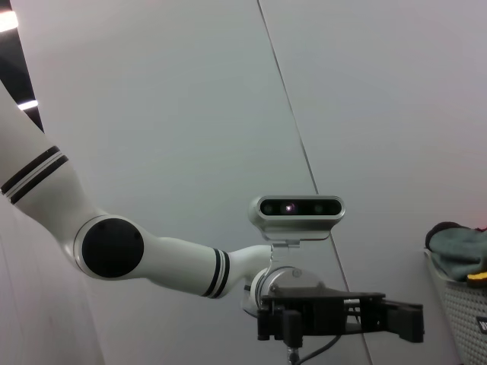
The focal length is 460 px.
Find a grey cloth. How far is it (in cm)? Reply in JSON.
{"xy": [456, 249], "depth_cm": 58.2}
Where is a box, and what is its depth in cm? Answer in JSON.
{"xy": [466, 320], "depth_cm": 60.8}
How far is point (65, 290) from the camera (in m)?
1.024
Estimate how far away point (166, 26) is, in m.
0.770
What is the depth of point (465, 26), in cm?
77.3
